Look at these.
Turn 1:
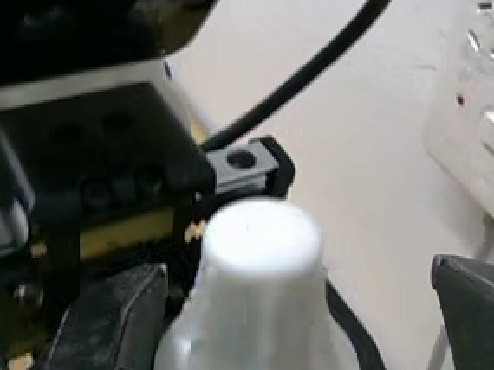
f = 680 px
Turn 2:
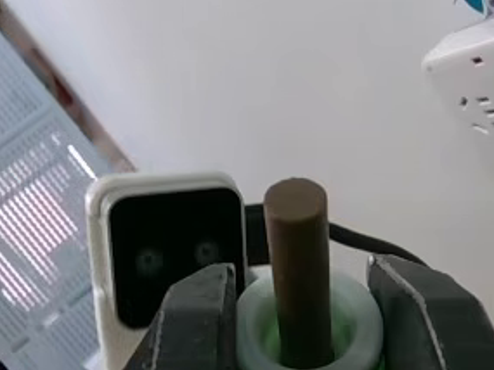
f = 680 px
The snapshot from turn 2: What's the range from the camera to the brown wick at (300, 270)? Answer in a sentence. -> I'd estimate 8.2 cm.
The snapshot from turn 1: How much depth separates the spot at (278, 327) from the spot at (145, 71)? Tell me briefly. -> 5.8 cm behind.
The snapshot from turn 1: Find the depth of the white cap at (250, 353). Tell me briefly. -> 8.2 cm, roughly.
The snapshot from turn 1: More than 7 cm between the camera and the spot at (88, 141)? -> yep
